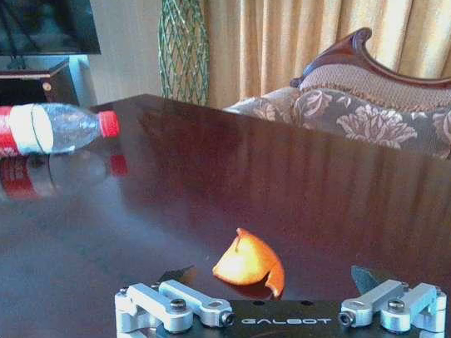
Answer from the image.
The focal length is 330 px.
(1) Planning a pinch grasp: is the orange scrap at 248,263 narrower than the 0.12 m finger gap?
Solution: yes
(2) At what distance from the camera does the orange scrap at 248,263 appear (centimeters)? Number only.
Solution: 23.4
